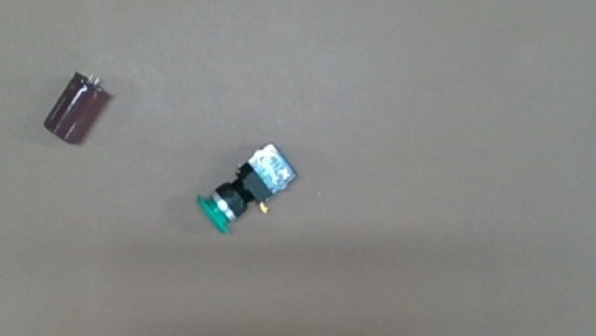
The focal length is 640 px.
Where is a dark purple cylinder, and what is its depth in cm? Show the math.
Position in the image: (82, 100)
Edge pixels: (58, 137), (97, 78)
Size in pixels = sqrt((97 - 58)**2 + (137 - 78)**2) = 71 px
True size ~ 5.6 cm
Depth = focal length * true size / size in pixels = 640 * 5.6 / 71 = 50.5 cm
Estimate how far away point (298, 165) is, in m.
0.532
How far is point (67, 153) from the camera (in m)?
0.537
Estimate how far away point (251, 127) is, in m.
0.529
